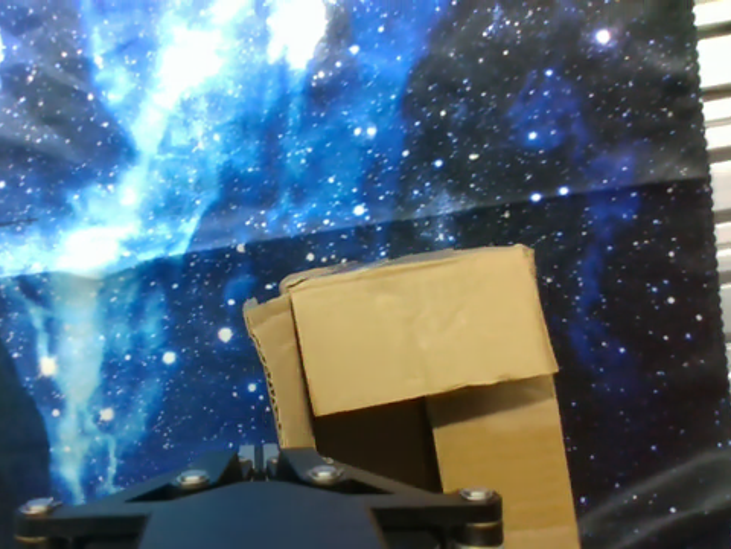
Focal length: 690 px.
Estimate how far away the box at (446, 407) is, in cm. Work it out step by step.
True span ≈ 12.6 cm
Endpoints: (277, 431), (553, 393)
Span in pixels = √((553 - 277)² + (431 - 393)²) = 279 px
Distance = focal length × true span / span in pixels = 690 × 12.6 / 279 = 31.2 cm
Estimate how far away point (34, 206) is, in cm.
43.7
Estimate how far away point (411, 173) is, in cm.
44.2
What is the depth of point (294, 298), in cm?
30.6
